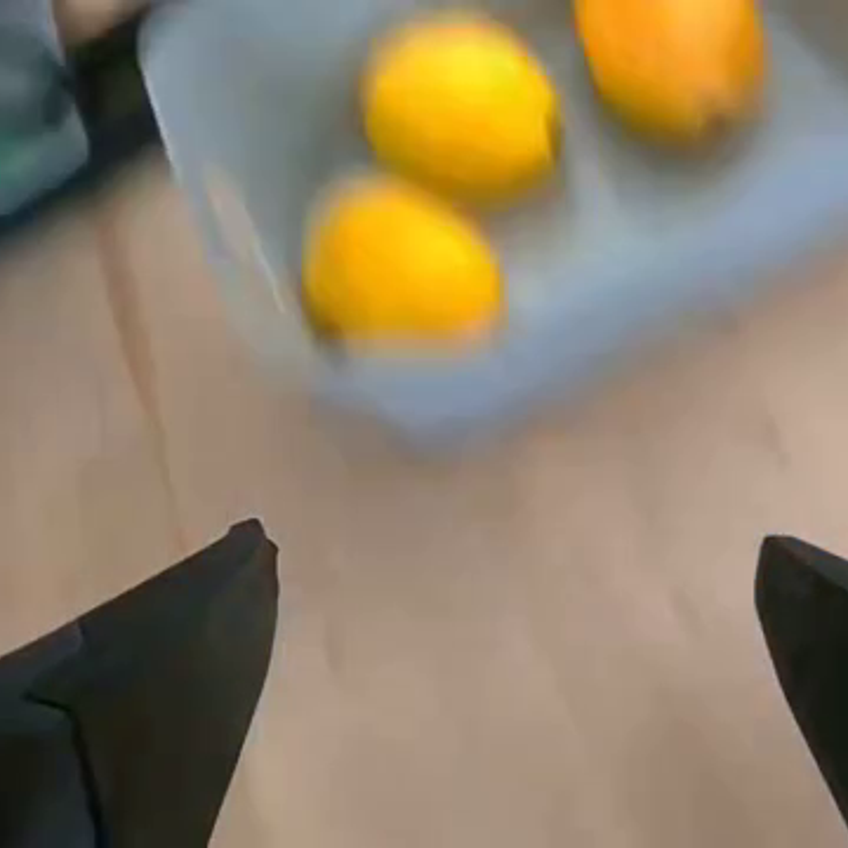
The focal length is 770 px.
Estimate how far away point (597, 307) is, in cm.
20.2
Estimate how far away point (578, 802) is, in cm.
19.5
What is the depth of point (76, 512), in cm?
27.0
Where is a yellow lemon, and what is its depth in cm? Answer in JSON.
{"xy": [674, 50], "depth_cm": 21.4}
